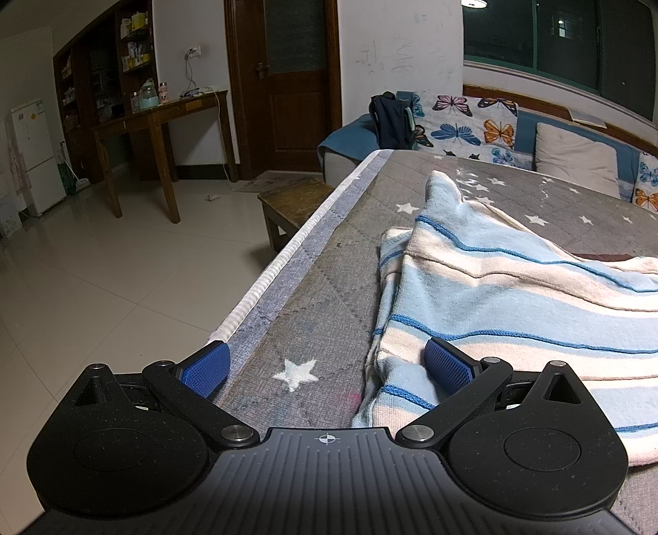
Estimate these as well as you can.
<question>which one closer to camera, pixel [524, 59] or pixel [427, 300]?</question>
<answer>pixel [427, 300]</answer>
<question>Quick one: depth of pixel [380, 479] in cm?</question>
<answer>4.9</answer>
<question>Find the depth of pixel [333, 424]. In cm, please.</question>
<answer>13.7</answer>
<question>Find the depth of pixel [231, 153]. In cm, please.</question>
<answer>224.5</answer>
